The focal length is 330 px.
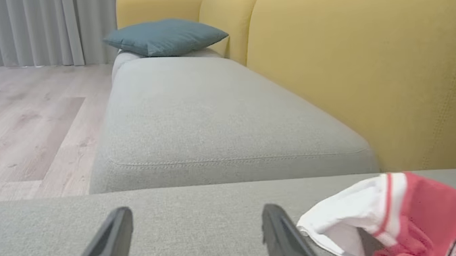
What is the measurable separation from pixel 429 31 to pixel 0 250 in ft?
2.382

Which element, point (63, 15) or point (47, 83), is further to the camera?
point (63, 15)

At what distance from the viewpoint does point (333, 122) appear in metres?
0.773

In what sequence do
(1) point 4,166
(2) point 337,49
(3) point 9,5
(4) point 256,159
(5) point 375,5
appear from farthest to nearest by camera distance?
(3) point 9,5 > (1) point 4,166 > (2) point 337,49 > (5) point 375,5 > (4) point 256,159

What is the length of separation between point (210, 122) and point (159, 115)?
0.387 ft

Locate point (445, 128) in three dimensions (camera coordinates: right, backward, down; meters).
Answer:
(0.385, -0.625, 0.002)

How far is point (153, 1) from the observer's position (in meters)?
2.673

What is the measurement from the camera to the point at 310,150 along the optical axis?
25.05 inches

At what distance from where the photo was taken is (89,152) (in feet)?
4.511

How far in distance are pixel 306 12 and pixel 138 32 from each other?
0.925 metres

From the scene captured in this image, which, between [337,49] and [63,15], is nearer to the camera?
[337,49]

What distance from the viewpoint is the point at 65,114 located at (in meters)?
1.852

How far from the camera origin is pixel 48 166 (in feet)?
4.037

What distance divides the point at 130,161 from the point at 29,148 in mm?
1090

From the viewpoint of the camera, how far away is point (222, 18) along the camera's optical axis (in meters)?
1.958

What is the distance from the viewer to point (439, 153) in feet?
2.096

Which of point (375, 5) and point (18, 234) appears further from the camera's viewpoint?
point (375, 5)

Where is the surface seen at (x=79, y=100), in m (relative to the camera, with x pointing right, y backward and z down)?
(-0.983, -2.169, -0.188)

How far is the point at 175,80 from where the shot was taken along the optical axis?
3.349ft

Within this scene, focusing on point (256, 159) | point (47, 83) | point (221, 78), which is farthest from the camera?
point (47, 83)

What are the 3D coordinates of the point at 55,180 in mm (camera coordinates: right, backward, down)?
(-629, -1132, 186)

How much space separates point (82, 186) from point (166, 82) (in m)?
0.476
